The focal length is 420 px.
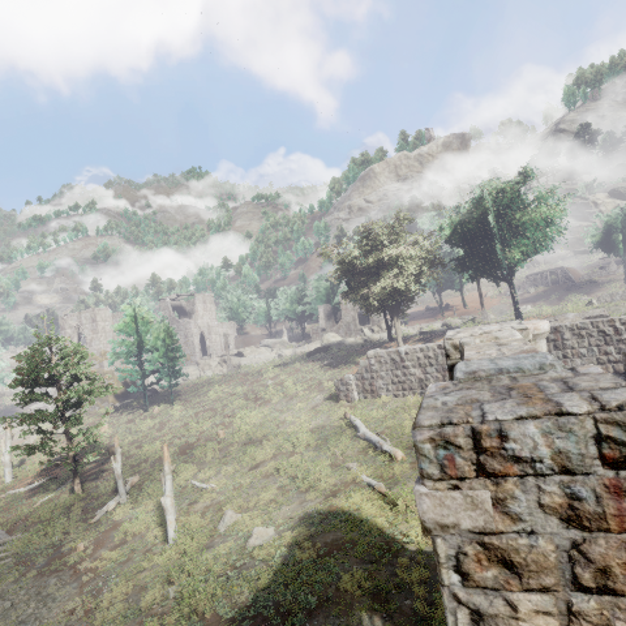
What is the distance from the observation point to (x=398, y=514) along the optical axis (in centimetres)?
1296

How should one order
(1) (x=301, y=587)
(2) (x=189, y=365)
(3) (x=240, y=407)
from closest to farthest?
(1) (x=301, y=587), (3) (x=240, y=407), (2) (x=189, y=365)

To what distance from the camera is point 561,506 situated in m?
2.29

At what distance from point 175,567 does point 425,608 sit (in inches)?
320

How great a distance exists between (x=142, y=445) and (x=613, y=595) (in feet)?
94.0

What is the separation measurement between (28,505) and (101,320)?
24.5 meters

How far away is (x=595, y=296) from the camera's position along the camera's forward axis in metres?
47.5

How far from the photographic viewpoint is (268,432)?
24.5 metres

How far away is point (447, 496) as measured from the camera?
97.6 inches

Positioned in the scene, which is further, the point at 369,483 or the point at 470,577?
the point at 369,483

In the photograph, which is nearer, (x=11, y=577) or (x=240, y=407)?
(x=11, y=577)

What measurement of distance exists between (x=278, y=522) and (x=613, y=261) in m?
61.5

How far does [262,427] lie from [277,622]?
55.0 ft

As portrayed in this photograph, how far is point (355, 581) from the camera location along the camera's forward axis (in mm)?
10065

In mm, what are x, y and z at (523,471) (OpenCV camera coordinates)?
(1185, 903, 2346)

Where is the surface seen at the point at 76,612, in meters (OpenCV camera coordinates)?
(-7.36, 9.34, 12.43)

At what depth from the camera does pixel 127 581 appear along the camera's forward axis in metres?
13.7

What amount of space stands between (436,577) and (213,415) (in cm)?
2382

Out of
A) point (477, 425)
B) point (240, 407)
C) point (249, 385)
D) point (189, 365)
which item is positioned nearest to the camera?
point (477, 425)

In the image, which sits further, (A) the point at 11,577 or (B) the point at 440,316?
(B) the point at 440,316

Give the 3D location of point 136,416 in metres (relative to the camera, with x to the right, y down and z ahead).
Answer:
(-16.39, 9.73, 37.89)

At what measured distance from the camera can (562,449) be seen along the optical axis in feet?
7.47

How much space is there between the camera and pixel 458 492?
2.46 m
